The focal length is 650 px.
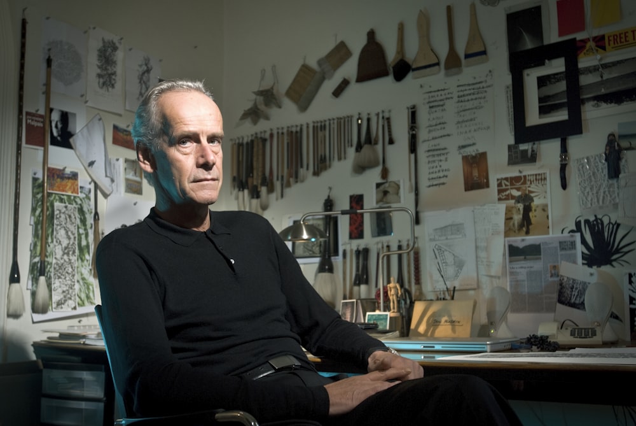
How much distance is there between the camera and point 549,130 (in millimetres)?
2938

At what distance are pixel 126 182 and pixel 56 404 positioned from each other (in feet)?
4.03

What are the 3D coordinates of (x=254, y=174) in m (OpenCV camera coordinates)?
(-0.39, -0.24, 3.95)

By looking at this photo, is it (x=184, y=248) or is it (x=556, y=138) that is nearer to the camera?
(x=184, y=248)

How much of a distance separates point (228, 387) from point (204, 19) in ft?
10.9

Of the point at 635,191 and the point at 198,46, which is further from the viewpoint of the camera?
the point at 198,46

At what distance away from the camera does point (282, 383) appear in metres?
1.46

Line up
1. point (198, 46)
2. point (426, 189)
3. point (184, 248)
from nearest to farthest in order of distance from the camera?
1. point (184, 248)
2. point (426, 189)
3. point (198, 46)

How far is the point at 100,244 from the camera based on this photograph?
159cm

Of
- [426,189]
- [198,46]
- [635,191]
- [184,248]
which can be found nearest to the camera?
[184,248]

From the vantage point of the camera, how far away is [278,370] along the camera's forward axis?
1603 mm

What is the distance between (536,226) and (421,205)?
0.60 meters

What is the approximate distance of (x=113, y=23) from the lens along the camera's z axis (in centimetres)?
355

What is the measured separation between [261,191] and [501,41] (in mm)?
1616

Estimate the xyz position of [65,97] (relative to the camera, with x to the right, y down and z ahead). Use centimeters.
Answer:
(-126, -57, 322)

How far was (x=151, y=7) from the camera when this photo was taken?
3809 millimetres

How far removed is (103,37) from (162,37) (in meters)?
0.47

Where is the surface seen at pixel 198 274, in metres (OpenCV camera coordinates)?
(-0.30, 0.16, 1.63)

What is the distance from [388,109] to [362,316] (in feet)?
3.81

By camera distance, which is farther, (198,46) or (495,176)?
(198,46)

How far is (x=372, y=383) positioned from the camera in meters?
1.44

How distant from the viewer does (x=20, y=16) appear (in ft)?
10.0

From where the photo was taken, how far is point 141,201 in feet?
11.8
